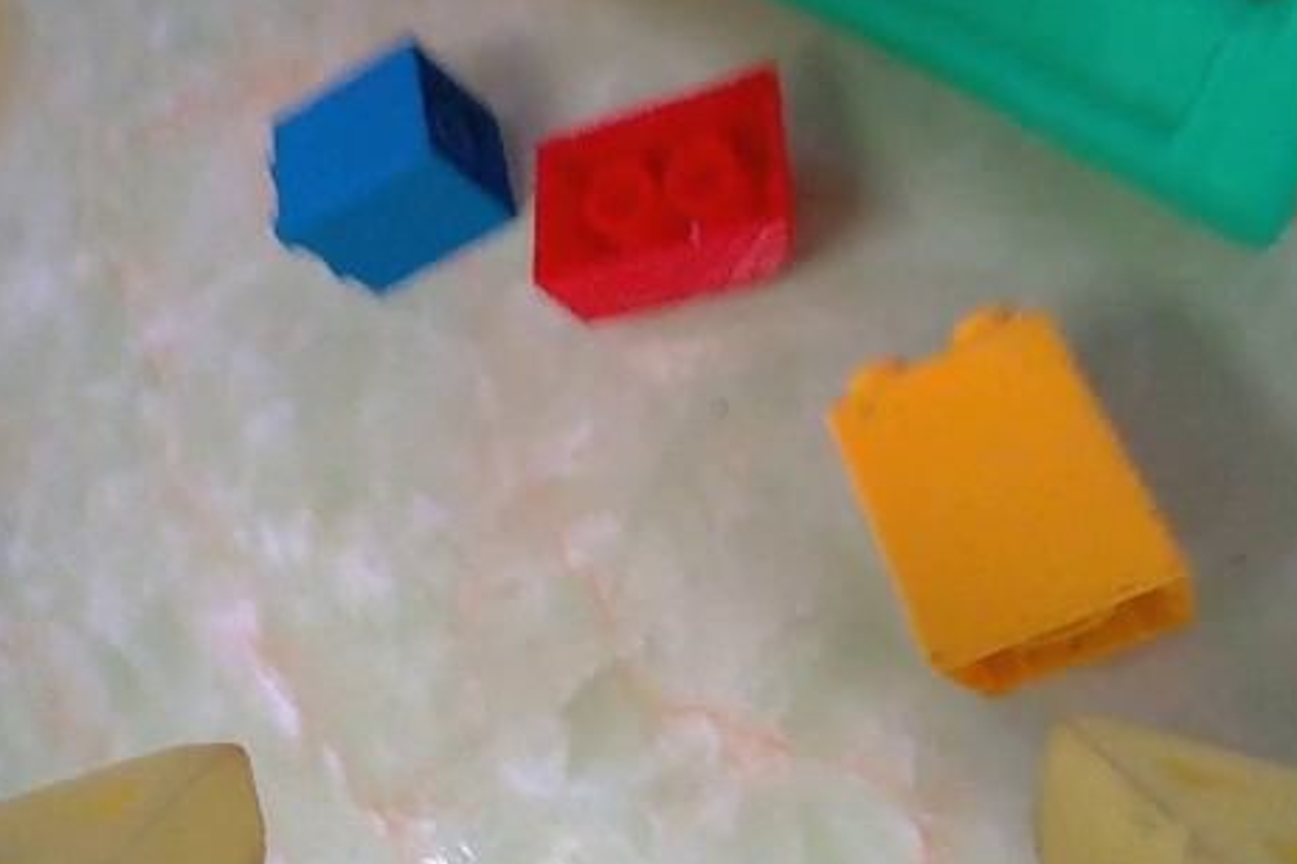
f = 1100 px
**Would a camera move just long enough to touch the orange lego at x=1031, y=555 be too short to touch the blue lego at x=386, y=167?**
Yes.

**If someone meant to list the blue lego at x=386, y=167 and the orange lego at x=1031, y=555 from right to left but mistakenly went left to right, which would they name first, the blue lego at x=386, y=167 or the orange lego at x=1031, y=555?**
The blue lego.

**Numbering the items starting from the image's right edge, which gets number 1, the blue lego at x=386, y=167 or the orange lego at x=1031, y=555?**
The orange lego.

**If a function returns true when its first argument is farther from the camera, does `check(the orange lego at x=1031, y=555, the red lego at x=662, y=204)` return true?**
No.

